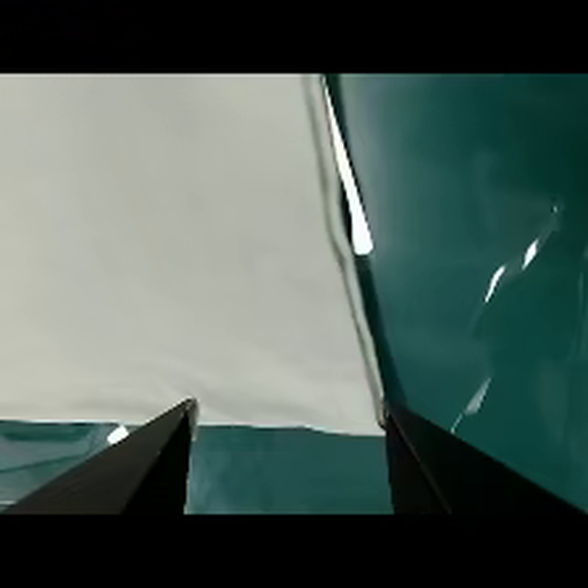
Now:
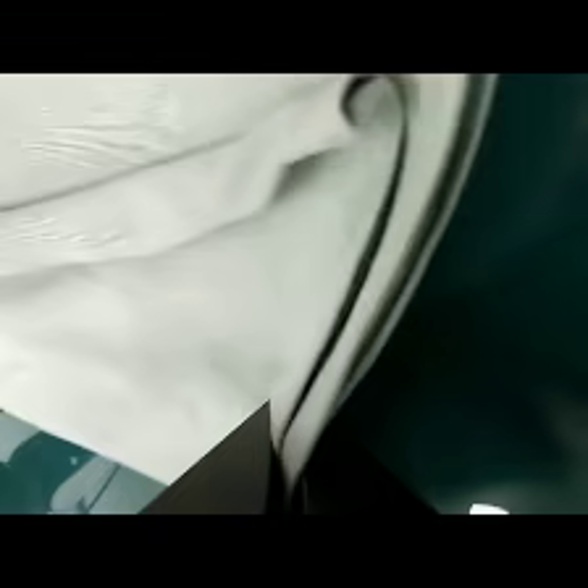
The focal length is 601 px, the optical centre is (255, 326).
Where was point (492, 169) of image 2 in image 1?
out of view
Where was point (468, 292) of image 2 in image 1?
out of view
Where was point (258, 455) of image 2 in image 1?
on the gripper
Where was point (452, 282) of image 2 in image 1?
out of view
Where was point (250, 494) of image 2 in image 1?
on the gripper
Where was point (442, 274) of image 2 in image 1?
out of view
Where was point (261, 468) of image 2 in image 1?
on the gripper
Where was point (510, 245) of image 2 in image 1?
out of view
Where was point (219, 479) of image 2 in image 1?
on the gripper
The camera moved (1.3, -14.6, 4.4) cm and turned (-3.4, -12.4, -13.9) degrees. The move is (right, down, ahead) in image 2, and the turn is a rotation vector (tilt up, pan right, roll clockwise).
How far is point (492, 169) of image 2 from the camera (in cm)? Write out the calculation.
Match in image 1: out of view, so can't triangulate
Estimated depth: about 15.0 cm
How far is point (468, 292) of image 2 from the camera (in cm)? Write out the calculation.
Match in image 1: out of view, so can't triangulate
Estimated depth: about 16.9 cm
